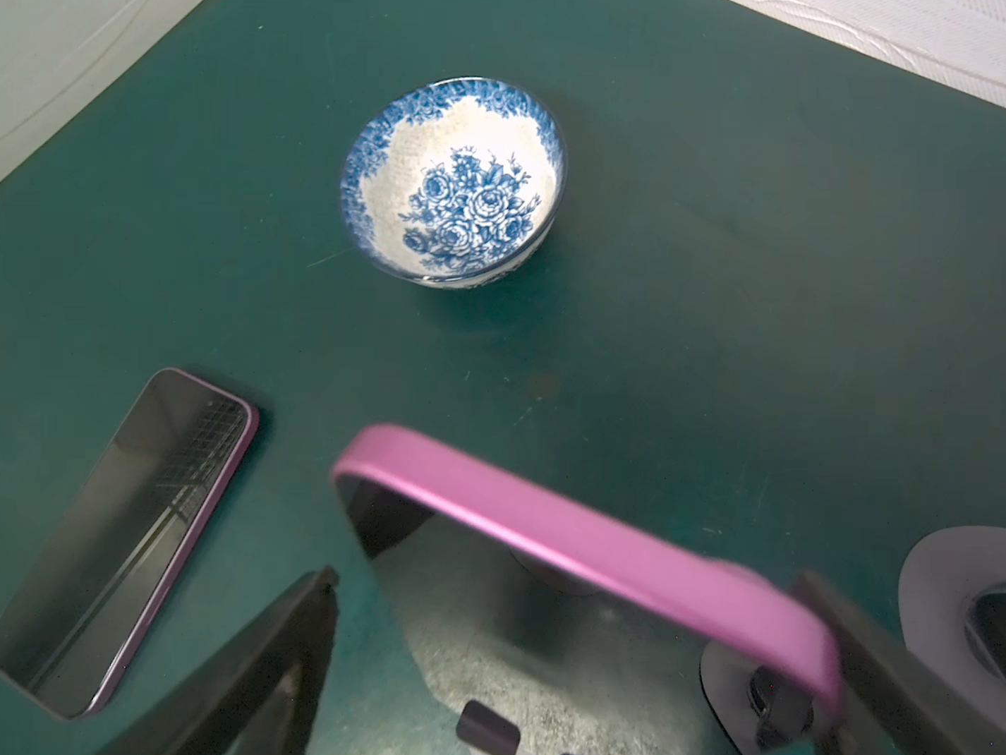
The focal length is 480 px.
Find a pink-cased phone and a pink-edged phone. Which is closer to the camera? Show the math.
Pink-cased phone: at (713, 598), depth ≈ 5.6 cm
Pink-edged phone: at (68, 631), depth ≈ 23.0 cm
Depths: 5.6 < 23.0
Closer to the camera: pink-cased phone
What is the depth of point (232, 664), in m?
0.067
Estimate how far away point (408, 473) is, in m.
0.062
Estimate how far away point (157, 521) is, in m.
0.244
